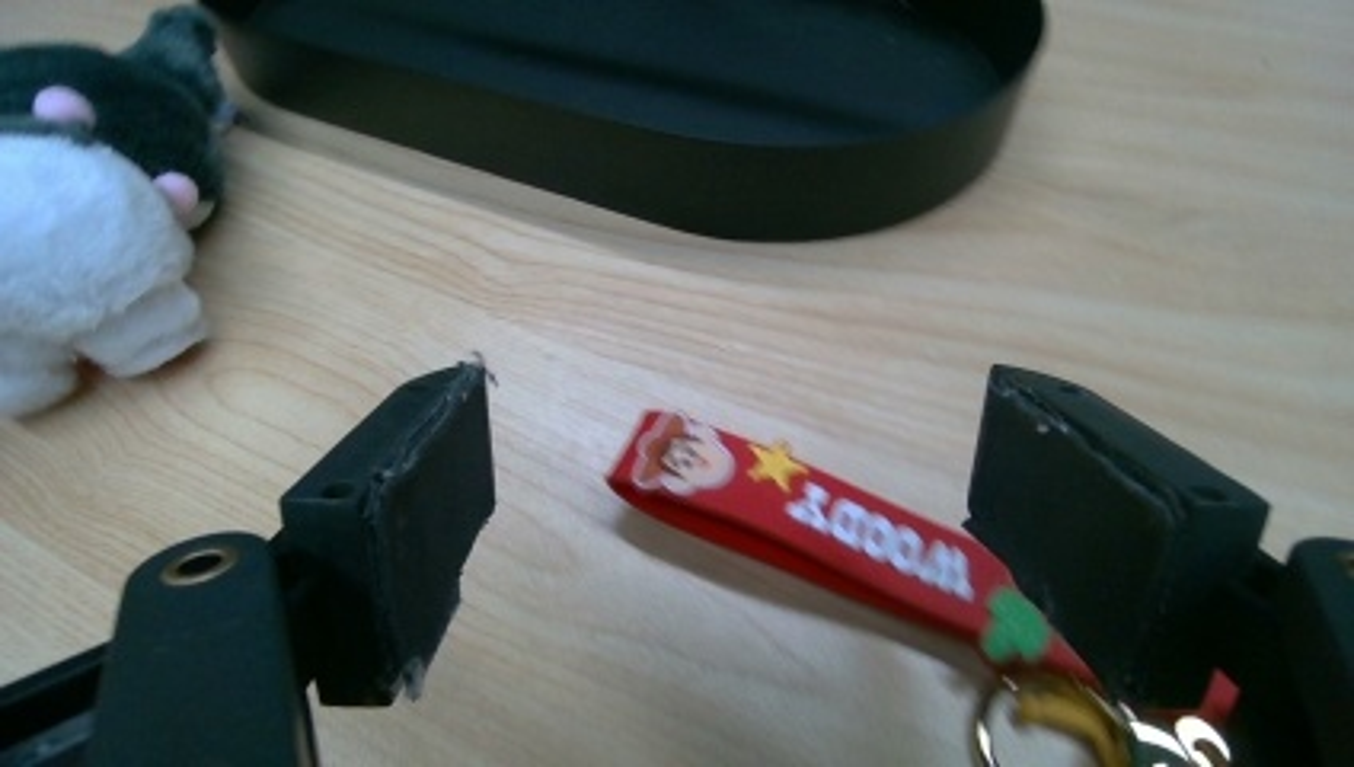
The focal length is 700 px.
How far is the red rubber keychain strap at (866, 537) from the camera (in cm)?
11.9
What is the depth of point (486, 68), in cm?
24.1
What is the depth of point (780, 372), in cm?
15.9
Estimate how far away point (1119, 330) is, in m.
0.162
